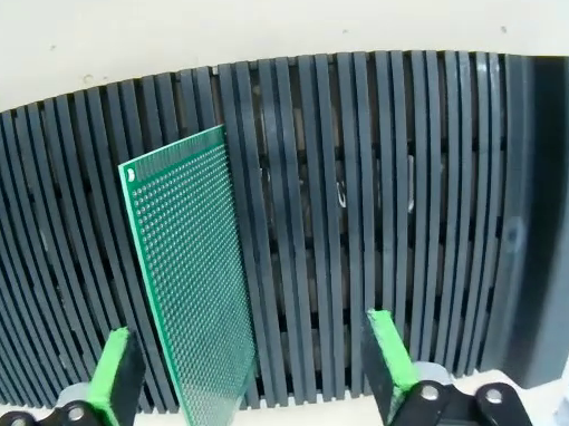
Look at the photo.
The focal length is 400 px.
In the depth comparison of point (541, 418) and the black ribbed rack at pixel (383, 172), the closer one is the black ribbed rack at pixel (383, 172).
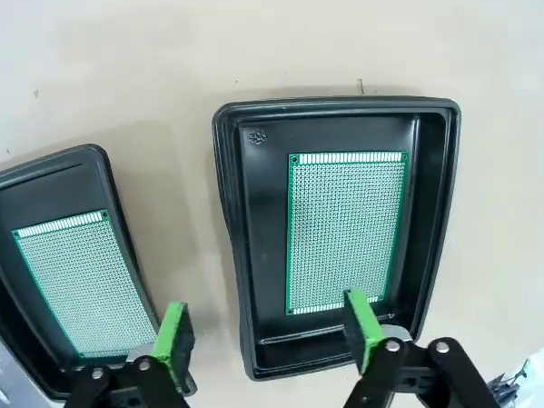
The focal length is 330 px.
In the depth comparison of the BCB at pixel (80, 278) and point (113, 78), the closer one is point (113, 78).
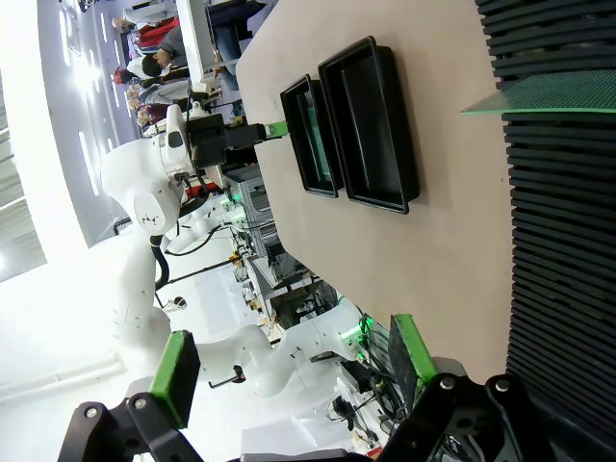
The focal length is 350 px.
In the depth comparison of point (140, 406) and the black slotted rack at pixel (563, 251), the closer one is point (140, 406).
